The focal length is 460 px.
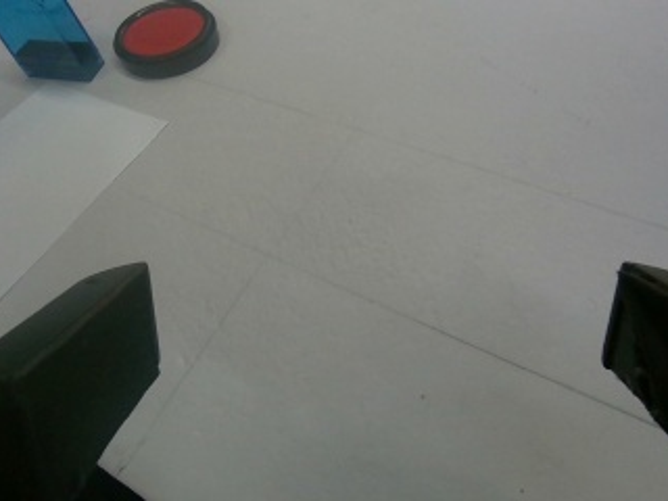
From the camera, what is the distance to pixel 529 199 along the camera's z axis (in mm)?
221

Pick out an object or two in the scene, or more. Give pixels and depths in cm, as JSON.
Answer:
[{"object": "blue box", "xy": [42, 36], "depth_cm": 27.9}, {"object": "disc", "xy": [165, 36], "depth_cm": 29.8}, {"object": "paper", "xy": [21, 199], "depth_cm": 24.9}]

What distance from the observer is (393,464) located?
165 millimetres

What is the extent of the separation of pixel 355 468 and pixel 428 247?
0.100 meters

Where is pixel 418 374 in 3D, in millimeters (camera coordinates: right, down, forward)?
(34, 50, 182)

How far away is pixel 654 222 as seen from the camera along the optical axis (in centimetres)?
20.9

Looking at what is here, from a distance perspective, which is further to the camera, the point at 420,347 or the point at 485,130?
the point at 485,130

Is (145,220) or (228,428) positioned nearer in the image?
(228,428)

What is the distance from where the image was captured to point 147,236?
0.228m

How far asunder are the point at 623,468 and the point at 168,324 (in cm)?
18.6

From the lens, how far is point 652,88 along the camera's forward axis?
25.5 cm

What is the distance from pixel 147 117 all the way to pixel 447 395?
0.232 m

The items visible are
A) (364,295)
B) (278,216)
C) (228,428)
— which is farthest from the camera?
(278,216)

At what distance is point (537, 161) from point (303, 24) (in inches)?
7.36

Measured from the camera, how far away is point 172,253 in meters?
0.222

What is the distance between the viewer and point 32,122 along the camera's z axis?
282mm

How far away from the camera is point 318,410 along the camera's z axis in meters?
0.178

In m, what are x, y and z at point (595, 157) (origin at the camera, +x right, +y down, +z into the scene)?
(0.135, -0.048, 0.232)
